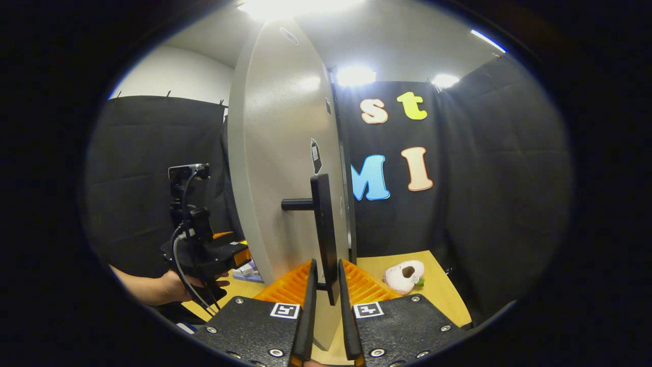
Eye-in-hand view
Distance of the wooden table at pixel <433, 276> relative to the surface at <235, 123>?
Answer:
34.2 inches
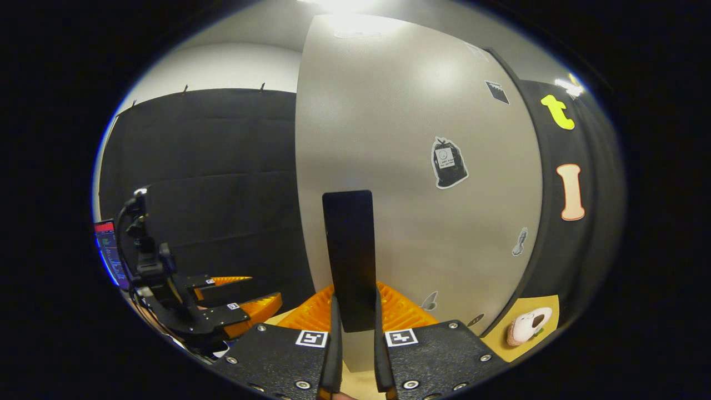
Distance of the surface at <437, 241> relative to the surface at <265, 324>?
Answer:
5.6 inches
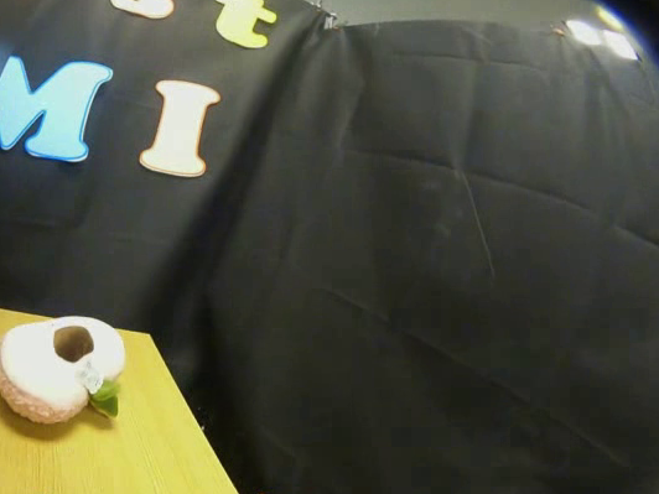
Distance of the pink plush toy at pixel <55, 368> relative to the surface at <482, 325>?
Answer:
27.0 inches
